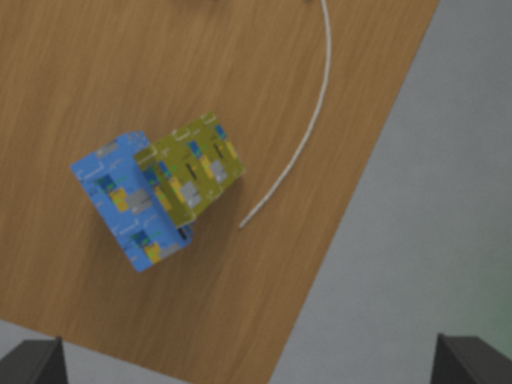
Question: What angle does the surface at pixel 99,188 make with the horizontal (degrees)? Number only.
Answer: 0

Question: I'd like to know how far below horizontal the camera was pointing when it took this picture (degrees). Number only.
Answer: 80

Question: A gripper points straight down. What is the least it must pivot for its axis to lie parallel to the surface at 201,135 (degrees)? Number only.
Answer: 28

